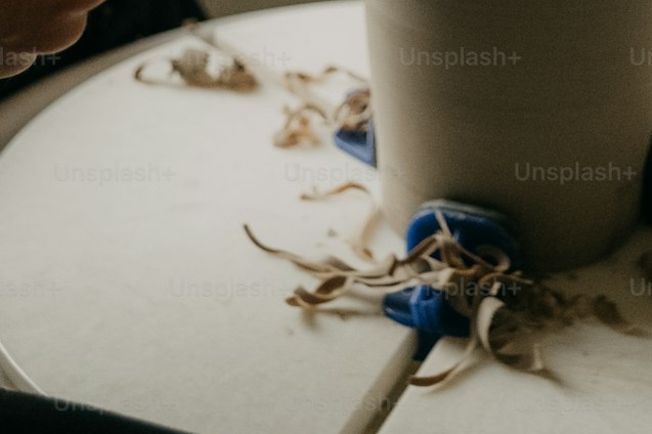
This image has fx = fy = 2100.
Give me the depth of the blue plastic clip at (467, 236). Report lengths in cm. Answer in JSON.
=> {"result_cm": 73.6}
Find the depth of the surface at (566, 227). Report lengths in cm. Answer in JSON.
=> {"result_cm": 75.2}
Based on this photo, what's the distance between the blue plastic clip at (467, 236) and the surface at (202, 162) in cm? Answer in JSON.
=> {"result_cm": 12.4}
Could you estimate how far the surface at (92, 294) is from the camera in cm? Answer in JSON.
=> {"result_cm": 72.0}
How far does the surface at (286, 345) lie from the point of view of this shot in cm? Answer in JSON.
=> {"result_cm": 70.0}
What's the range from the camera to the surface at (202, 162) in cm? Answer in JSON.
=> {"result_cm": 80.2}
